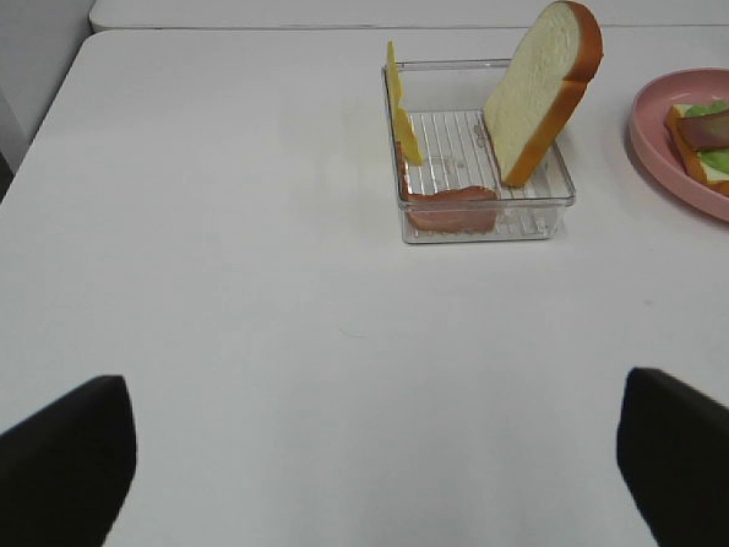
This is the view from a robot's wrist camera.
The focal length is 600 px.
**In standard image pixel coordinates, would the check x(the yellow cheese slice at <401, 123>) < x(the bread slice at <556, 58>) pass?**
yes

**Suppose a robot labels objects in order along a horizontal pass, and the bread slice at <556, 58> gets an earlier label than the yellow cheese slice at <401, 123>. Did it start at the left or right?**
right

